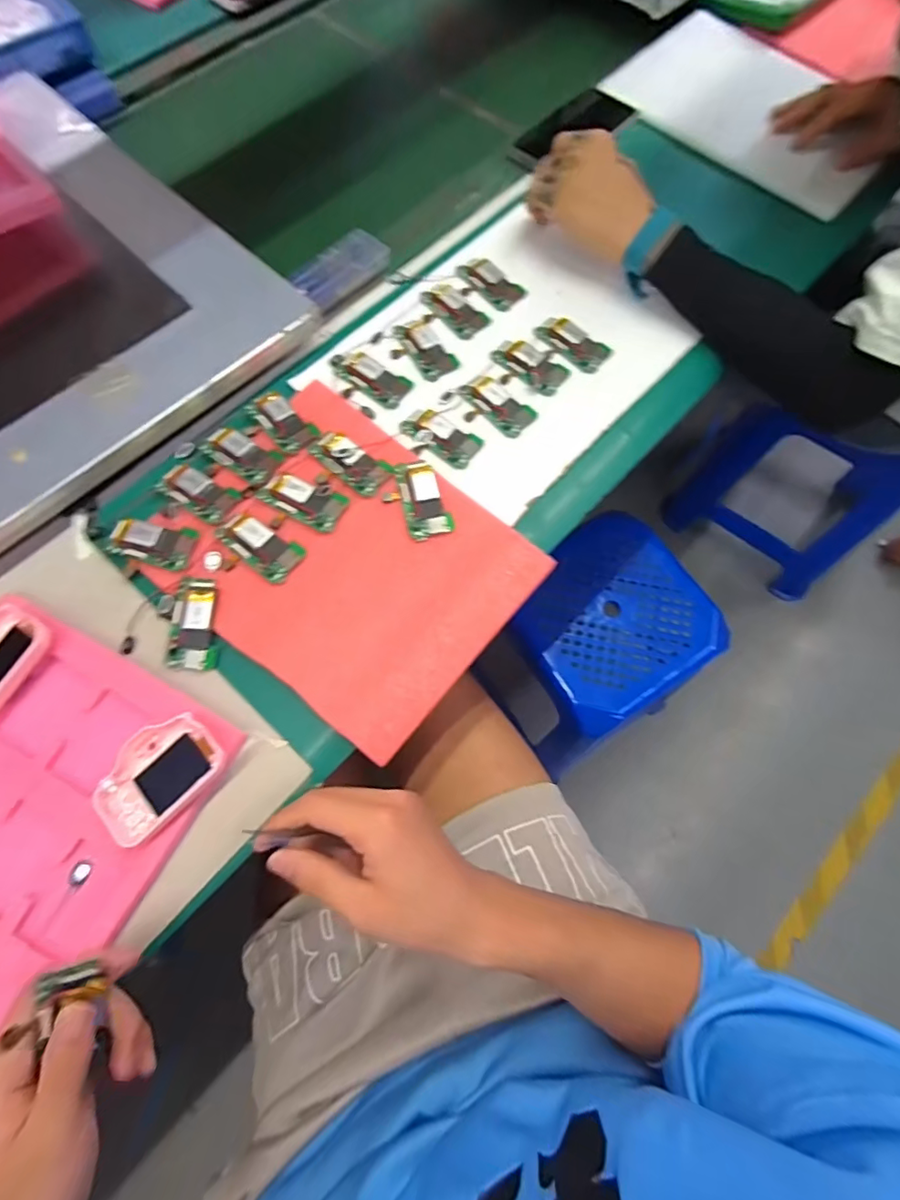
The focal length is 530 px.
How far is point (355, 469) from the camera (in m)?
0.46
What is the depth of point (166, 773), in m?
0.36
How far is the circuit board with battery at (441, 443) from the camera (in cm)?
48.2
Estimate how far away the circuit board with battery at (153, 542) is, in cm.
43.3
